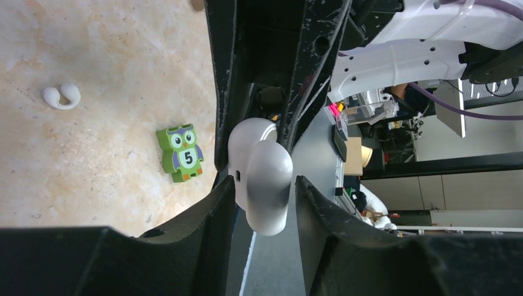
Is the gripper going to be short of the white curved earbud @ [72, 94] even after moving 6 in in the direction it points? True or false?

false

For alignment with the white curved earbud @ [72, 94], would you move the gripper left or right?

left

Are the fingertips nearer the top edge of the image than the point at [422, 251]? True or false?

true

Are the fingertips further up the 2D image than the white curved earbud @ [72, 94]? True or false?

false

